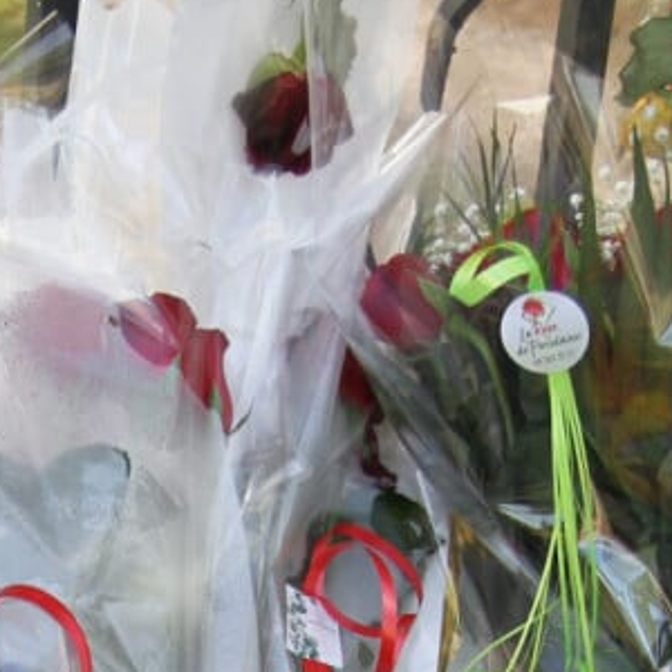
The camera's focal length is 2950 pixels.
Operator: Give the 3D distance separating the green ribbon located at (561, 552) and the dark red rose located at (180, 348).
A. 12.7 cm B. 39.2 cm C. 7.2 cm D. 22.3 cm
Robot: D. 22.3 cm
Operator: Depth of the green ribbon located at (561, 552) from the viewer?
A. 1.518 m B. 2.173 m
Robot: A. 1.518 m
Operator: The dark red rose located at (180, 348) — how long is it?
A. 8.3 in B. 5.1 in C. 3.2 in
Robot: C. 3.2 in
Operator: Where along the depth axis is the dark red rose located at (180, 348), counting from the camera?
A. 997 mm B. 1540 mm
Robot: B. 1540 mm
